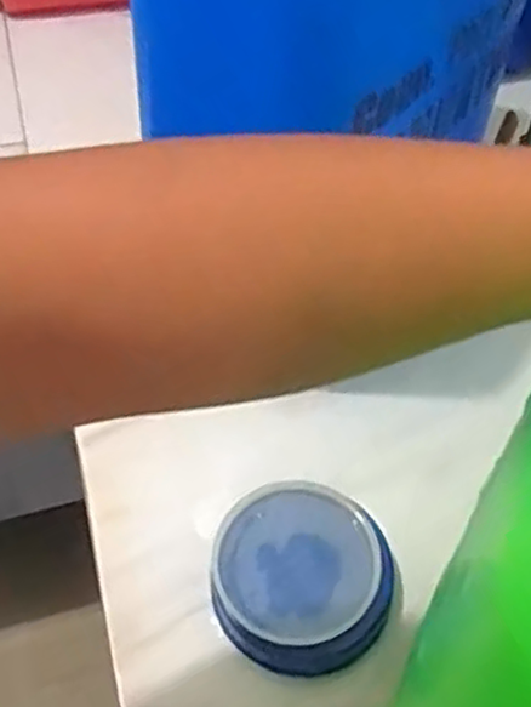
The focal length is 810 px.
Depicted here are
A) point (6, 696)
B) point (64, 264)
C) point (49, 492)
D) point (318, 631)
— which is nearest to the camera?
point (64, 264)

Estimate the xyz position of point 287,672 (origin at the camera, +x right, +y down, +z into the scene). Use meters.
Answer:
(0.015, 0.201, 0.530)

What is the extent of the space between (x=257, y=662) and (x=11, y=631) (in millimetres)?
1002

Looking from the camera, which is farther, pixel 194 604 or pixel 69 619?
pixel 69 619

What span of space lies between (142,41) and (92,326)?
1.220ft

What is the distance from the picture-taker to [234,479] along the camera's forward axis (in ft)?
2.044

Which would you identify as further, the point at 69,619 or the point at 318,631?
the point at 69,619

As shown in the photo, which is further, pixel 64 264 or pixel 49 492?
pixel 49 492

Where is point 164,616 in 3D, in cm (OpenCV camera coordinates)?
(-6.6, 17.3, 55.2)

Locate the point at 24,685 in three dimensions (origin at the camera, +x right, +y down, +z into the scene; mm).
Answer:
(-385, 531, 1360)

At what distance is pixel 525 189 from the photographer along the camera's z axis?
250mm

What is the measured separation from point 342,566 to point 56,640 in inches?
38.40

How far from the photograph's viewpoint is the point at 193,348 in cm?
24.2

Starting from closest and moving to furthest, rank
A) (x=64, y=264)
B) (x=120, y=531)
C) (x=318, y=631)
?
(x=64, y=264)
(x=318, y=631)
(x=120, y=531)

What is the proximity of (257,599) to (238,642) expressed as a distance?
2.8cm

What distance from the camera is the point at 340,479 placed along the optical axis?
24.48 inches

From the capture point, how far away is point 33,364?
23.1 centimetres

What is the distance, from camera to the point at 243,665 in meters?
0.540

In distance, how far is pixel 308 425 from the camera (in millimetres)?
643

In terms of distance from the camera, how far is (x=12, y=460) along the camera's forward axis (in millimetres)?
1066

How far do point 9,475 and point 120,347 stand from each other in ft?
2.972

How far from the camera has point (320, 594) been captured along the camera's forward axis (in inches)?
21.34

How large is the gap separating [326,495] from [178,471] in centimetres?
12.2
